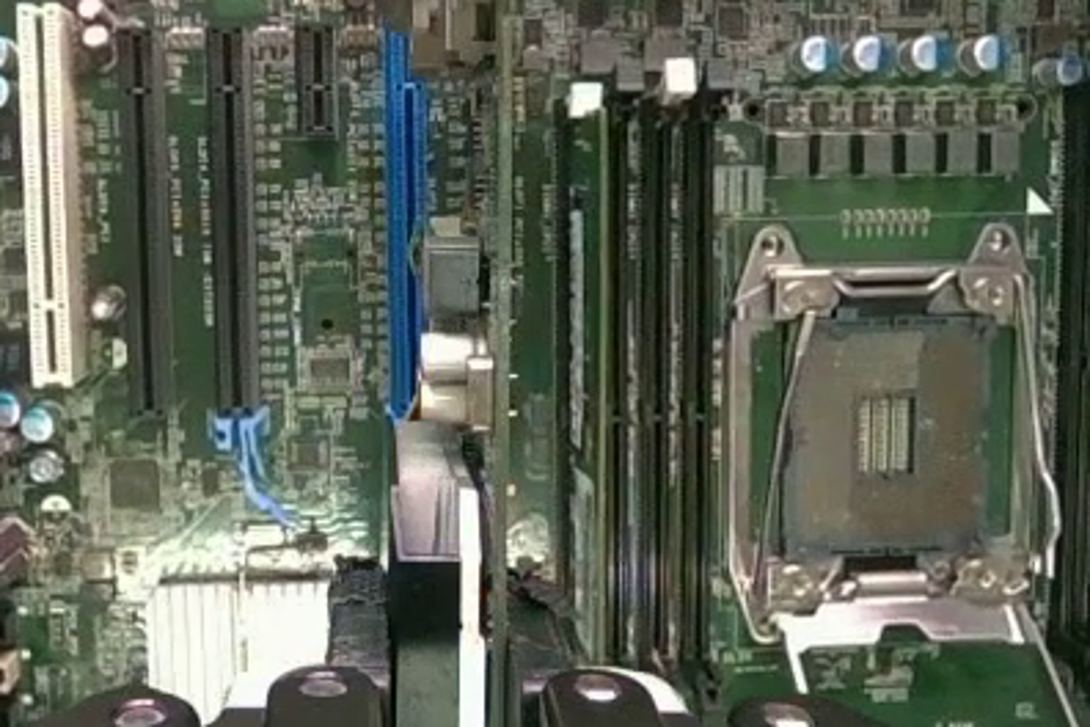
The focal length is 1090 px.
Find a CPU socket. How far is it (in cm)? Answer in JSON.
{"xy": [882, 439], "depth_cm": 26.4}
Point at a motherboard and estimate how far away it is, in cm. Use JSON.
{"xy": [835, 144], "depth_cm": 25.2}
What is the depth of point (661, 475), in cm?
26.2
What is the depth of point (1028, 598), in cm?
26.9
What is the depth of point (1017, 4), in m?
0.26
